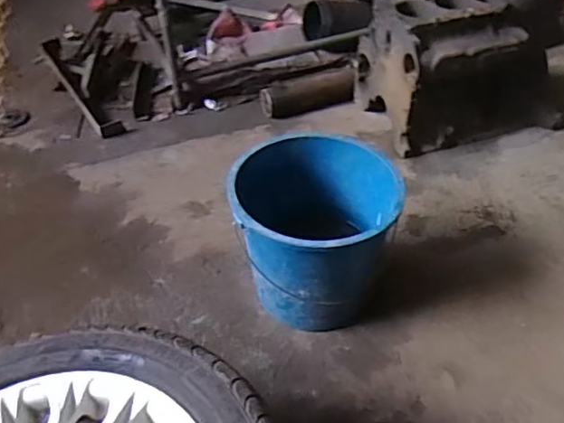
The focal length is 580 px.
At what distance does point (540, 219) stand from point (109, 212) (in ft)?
3.148

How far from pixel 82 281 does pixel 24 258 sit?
15.7 cm

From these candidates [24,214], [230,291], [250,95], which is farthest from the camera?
[250,95]

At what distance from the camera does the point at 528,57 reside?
1.428m

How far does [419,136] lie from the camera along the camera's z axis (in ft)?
4.633

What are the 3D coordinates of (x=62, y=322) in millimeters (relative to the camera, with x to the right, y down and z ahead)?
(-394, 200, 1055)

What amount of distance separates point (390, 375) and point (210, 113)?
94.2 cm

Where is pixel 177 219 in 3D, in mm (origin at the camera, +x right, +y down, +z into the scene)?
(-227, 18, 1280)

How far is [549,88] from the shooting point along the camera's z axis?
149.2 cm

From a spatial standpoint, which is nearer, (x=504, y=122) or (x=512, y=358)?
(x=512, y=358)

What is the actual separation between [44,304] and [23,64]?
105.8cm

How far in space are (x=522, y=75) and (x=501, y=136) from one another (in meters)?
0.160

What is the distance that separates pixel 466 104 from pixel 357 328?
2.236 ft

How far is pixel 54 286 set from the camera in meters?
1.145

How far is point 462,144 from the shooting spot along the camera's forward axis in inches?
58.03

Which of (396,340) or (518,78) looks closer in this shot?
(396,340)

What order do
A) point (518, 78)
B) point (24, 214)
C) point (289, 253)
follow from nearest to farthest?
point (289, 253) < point (24, 214) < point (518, 78)

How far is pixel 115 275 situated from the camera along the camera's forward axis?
1.165 meters

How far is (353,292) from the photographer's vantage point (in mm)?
997

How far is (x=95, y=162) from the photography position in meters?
1.440

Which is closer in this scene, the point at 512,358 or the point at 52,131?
the point at 512,358

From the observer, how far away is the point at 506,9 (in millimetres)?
1315

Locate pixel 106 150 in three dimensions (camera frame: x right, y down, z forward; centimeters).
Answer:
(-43.8, -15.2, 147.6)
